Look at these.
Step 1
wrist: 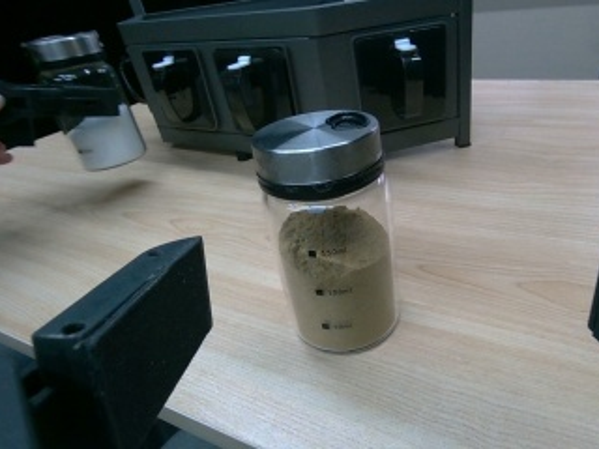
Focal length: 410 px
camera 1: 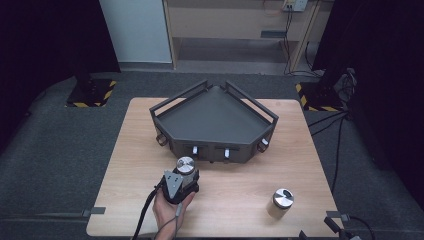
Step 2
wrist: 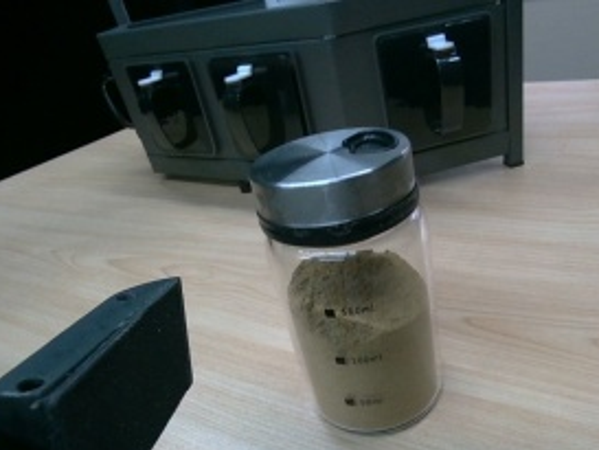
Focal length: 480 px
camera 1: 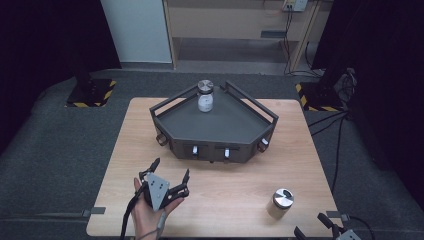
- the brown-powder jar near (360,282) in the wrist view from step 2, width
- 5.0 centimetres
